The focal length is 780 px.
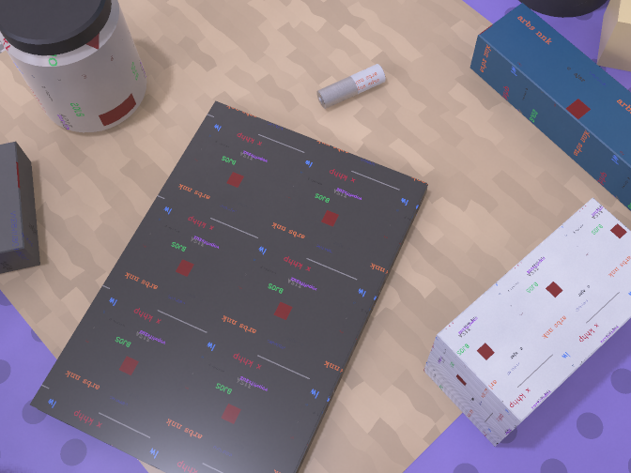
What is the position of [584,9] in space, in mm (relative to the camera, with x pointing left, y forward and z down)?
(-206, 596, -173)

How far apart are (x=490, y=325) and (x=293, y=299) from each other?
0.134 meters

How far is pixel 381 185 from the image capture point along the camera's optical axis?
1.740ft

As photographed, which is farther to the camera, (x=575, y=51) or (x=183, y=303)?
(x=575, y=51)

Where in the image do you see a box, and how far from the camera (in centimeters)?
[596, 121], 51.6 centimeters

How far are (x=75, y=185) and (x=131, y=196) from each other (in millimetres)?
42

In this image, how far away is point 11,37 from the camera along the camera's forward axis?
1.576 feet

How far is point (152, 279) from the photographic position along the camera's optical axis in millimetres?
508

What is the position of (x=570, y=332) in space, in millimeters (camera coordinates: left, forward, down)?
(-137, 418, 52)

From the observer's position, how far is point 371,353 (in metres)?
0.497

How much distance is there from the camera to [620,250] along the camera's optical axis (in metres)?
0.436

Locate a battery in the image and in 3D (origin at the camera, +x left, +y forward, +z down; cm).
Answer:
(350,85), at (-2.5, 56.5, -10.9)

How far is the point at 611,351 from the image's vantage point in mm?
493

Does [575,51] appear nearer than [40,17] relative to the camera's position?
No

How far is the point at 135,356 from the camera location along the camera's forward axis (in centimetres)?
48.7

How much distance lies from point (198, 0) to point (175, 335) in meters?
0.278

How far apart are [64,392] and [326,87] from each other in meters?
0.272

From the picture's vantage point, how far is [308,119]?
1.870 feet
